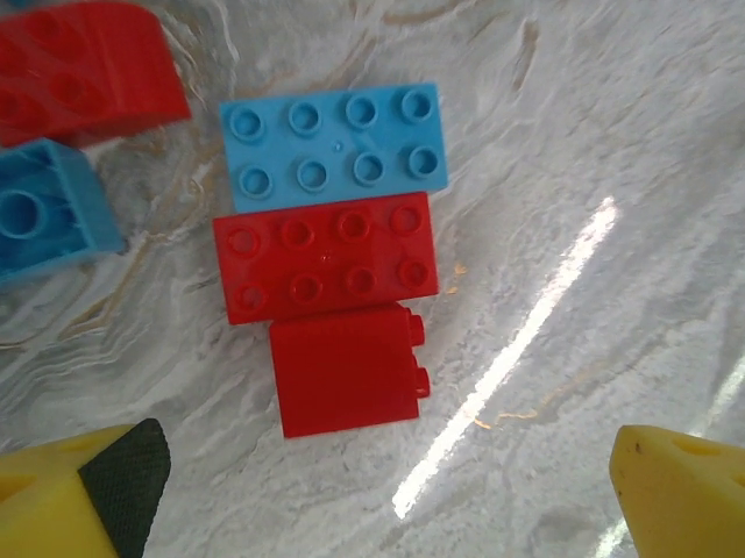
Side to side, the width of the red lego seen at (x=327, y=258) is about 31 millimeters.
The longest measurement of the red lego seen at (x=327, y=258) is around 63 millimeters.
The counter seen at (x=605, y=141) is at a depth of 162 millimeters.
